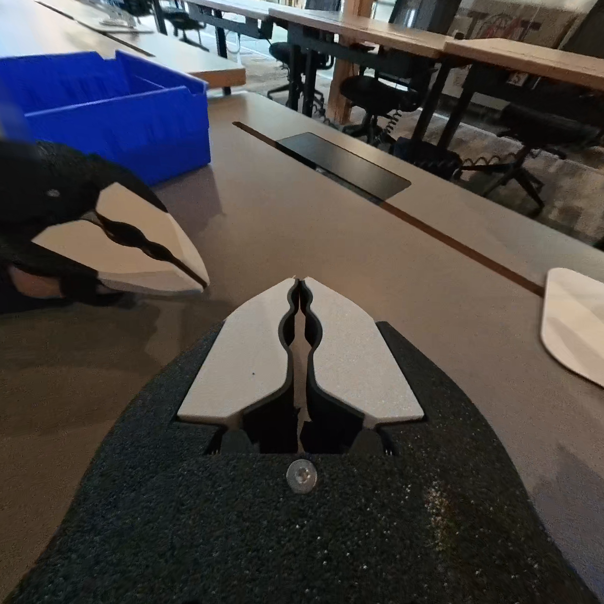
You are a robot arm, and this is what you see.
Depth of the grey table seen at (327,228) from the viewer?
It's 33.8 cm away.
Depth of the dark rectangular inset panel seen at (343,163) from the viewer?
It's 46.3 cm away.
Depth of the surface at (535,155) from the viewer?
It's 254.4 cm away.
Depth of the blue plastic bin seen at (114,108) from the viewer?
It's 27.0 cm away.
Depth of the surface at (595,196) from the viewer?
It's 214.2 cm away.
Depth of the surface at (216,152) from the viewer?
It's 44.2 cm away.
